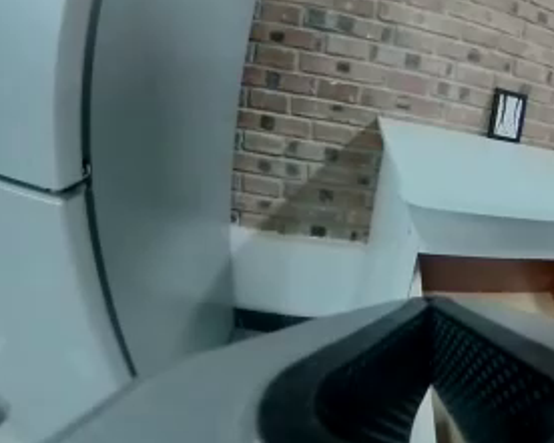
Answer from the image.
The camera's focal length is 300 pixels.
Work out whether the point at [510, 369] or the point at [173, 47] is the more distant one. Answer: the point at [173, 47]
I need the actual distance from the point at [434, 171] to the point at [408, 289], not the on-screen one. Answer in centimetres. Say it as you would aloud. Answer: fifteen centimetres
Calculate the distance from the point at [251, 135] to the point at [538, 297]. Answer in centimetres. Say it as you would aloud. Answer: seventy-nine centimetres
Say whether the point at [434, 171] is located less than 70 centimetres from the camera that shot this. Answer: yes
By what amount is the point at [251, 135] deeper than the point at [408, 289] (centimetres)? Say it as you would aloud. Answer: fifty-three centimetres
